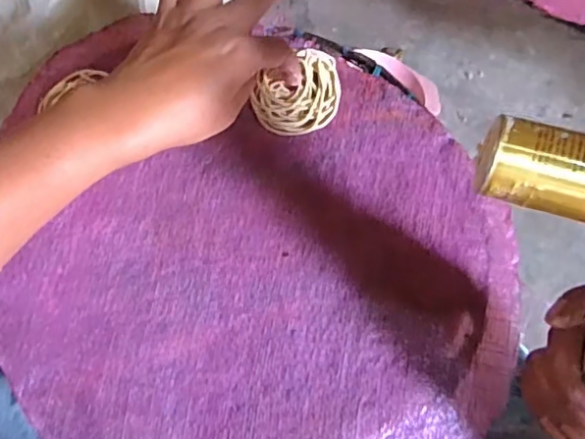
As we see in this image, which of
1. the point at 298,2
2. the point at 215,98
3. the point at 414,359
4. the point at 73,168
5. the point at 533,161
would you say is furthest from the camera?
the point at 298,2

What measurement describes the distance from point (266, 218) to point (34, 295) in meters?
0.164

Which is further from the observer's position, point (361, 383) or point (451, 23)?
point (451, 23)

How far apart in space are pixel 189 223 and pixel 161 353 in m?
0.091

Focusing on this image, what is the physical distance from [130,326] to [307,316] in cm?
11.8

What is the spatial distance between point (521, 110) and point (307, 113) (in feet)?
1.889

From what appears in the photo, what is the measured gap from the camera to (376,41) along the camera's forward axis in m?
0.911

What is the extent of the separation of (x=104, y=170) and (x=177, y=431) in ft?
0.548

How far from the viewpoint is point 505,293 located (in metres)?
0.397

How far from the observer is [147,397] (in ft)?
1.157

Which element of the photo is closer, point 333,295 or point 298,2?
point 333,295

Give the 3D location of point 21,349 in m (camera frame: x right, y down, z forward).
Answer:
(-0.173, 0.082, 0.345)

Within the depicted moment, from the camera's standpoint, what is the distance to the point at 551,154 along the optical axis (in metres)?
0.232

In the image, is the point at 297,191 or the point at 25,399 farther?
the point at 297,191

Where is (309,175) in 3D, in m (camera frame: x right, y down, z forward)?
(0.011, -0.032, 0.415)

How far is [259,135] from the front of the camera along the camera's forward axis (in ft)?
1.371

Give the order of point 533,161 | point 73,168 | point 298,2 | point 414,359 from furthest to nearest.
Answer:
point 298,2
point 414,359
point 73,168
point 533,161

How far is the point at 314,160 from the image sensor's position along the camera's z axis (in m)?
0.418

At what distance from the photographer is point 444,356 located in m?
0.382

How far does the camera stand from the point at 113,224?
386 millimetres

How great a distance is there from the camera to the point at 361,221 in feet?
1.333

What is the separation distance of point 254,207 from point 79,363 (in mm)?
157

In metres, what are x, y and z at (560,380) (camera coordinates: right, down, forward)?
(0.135, 0.082, 0.309)
